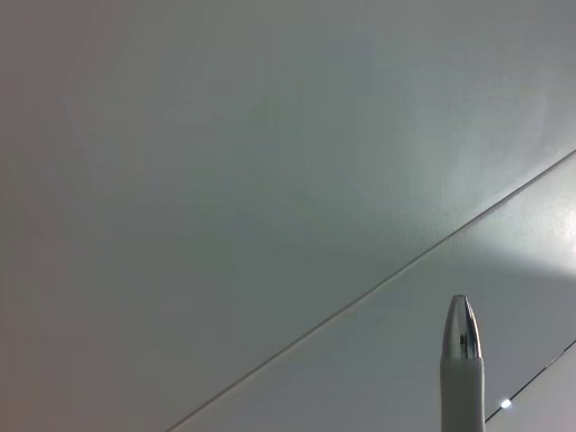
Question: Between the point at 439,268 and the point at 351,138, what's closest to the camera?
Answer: The point at 351,138

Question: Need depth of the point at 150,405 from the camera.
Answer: 52.7 cm

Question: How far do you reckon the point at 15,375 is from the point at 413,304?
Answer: 42.2 cm

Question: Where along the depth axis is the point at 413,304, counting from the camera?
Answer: 72.4 cm

